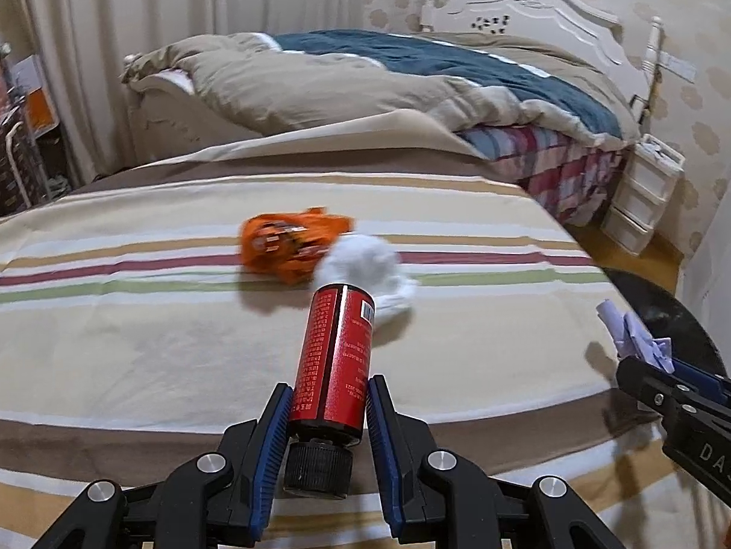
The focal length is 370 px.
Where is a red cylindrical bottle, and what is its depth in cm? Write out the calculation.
Position in the image: (325, 425)
Endpoints: (294, 385), (365, 395)
Span in pixels = sqrt((365 - 294)**2 + (395 - 385)**2) = 72 px
Physical span ~ 2.1 cm
Depth = focal length * physical span / span in pixels = 370 * 2.1 / 72 = 10.8 cm
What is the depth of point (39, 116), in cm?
104.3
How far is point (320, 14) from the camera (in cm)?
176.8
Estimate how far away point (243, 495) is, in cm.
7.1
